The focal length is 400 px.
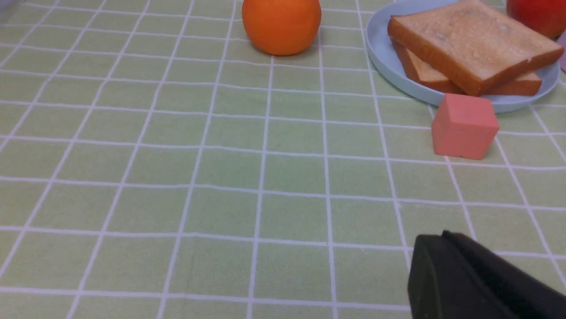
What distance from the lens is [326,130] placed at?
0.33 m

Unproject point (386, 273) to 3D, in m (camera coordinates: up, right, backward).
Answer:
(-0.066, 0.062, -0.244)

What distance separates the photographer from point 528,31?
388 mm

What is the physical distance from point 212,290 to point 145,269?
4.2cm

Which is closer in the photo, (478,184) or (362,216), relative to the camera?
(362,216)

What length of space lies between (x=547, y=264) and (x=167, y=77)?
327 mm

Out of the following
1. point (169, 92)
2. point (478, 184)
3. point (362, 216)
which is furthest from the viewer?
point (169, 92)

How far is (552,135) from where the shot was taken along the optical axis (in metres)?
0.34

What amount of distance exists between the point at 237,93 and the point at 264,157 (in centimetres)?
8.2

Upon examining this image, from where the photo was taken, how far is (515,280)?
92mm

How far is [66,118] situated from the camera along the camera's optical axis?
1.044 ft

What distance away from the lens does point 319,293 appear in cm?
23.3

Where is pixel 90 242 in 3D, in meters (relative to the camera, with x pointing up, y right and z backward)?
(-0.047, -0.119, -0.246)

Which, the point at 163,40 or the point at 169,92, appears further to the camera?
the point at 163,40

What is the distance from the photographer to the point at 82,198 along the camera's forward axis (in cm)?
26.8

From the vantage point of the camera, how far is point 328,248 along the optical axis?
25.3 centimetres

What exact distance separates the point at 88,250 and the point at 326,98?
222mm

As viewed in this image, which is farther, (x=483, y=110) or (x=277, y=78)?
(x=277, y=78)

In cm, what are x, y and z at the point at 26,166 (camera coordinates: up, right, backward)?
(-0.1, -18.3, -28.3)

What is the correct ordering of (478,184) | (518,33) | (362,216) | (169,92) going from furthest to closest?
(518,33) > (169,92) > (478,184) > (362,216)

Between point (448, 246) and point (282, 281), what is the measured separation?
14.6cm

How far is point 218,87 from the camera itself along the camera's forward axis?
357 millimetres

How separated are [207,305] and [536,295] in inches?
6.99
